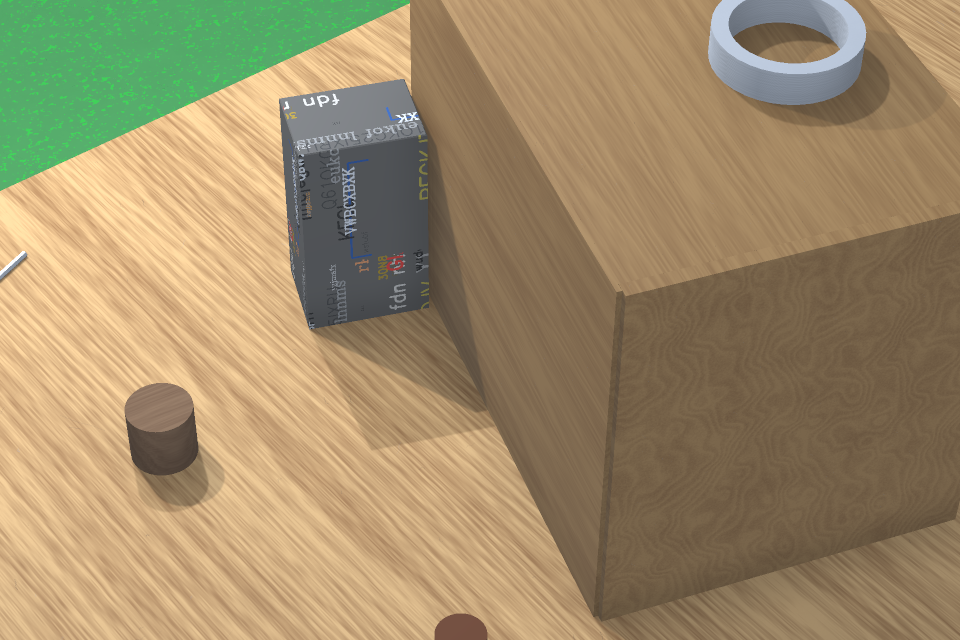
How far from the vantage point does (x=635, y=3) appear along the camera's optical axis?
1432mm

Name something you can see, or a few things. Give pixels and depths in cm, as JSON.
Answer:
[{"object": "cylinder", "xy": [161, 429], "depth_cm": 149.2}]

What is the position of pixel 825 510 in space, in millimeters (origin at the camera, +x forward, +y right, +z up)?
(1436, 229, -126)

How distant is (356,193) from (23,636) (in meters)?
0.386

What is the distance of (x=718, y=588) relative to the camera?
4.765 feet

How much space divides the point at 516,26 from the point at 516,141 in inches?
4.10

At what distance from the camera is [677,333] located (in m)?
1.265

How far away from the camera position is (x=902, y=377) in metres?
1.369

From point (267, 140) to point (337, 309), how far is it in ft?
0.753

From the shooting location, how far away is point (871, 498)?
1.446m

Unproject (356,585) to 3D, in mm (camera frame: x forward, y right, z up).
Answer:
(1451, -83, -177)

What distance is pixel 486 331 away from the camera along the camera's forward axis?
152.1 cm

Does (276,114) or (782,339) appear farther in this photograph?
(276,114)

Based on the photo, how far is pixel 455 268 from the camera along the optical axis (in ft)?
5.125

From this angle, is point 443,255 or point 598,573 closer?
point 598,573

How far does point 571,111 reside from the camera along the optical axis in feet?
4.425

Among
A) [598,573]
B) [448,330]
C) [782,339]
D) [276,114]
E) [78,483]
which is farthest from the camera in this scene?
[276,114]

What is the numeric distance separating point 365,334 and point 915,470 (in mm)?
427
